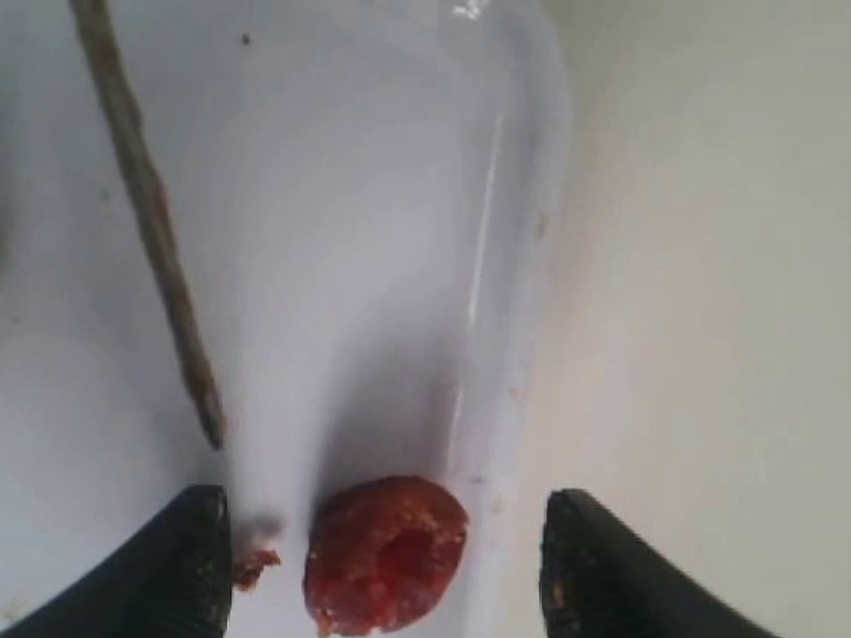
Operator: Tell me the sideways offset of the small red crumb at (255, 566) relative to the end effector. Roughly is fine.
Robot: Left by 1 inch
